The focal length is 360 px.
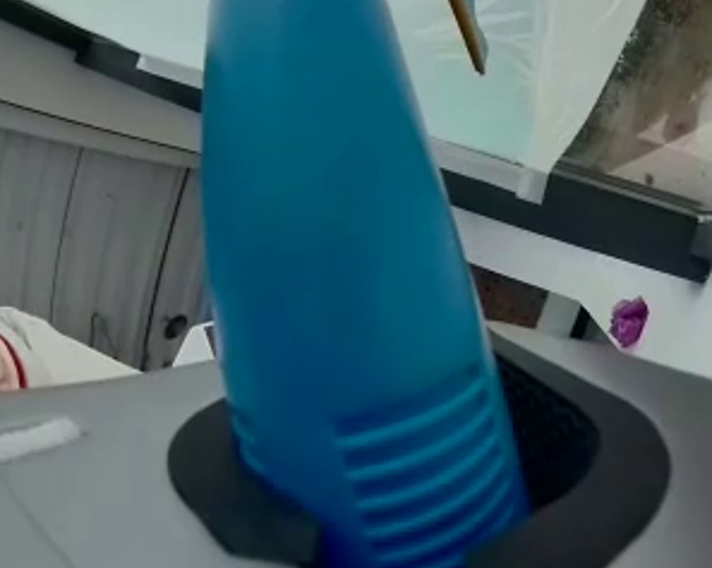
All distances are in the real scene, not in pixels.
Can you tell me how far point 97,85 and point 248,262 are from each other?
195.1 centimetres

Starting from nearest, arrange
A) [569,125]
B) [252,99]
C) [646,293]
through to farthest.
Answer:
[252,99] < [569,125] < [646,293]

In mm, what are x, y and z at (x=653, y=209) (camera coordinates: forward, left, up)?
(527, -531, 94)

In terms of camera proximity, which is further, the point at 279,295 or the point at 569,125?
the point at 569,125

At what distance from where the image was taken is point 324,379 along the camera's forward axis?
0.062 meters

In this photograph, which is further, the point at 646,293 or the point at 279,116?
the point at 646,293

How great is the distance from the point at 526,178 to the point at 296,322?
2.154 ft

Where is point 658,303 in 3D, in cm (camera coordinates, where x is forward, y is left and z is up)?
(68.6, -65.9, -9.6)

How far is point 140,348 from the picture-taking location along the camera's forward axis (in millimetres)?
2764

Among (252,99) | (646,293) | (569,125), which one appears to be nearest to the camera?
(252,99)

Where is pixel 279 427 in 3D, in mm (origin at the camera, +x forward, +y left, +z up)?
(68, 13, -25)

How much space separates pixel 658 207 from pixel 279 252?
0.727 m

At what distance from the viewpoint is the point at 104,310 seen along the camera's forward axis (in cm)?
234.6

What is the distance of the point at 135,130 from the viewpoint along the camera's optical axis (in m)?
1.678

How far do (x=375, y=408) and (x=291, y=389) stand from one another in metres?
0.014

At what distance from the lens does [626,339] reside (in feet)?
2.586

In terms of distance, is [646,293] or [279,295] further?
[646,293]

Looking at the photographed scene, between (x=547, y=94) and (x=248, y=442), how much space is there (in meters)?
0.291

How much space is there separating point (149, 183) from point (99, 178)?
0.344 meters

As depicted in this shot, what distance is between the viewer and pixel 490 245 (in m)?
1.529

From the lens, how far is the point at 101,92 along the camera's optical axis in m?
1.414

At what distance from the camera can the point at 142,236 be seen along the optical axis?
235.3 centimetres

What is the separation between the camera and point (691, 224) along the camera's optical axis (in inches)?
19.79
